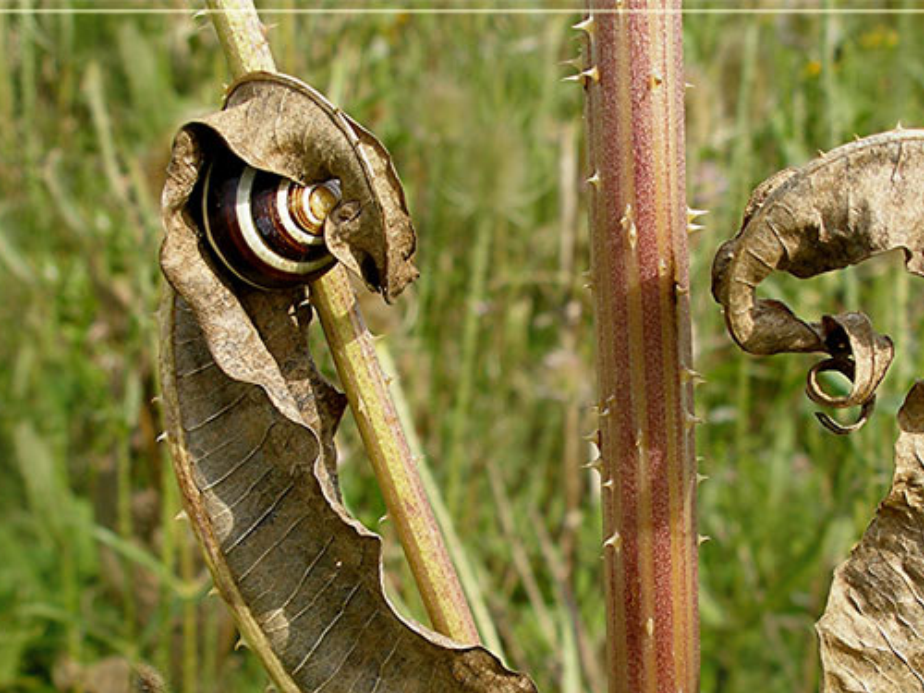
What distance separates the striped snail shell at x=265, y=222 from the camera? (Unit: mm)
~265 mm.
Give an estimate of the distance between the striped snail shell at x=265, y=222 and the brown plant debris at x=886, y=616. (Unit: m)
~0.10 m.
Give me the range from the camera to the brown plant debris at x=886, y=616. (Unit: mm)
~278 mm.
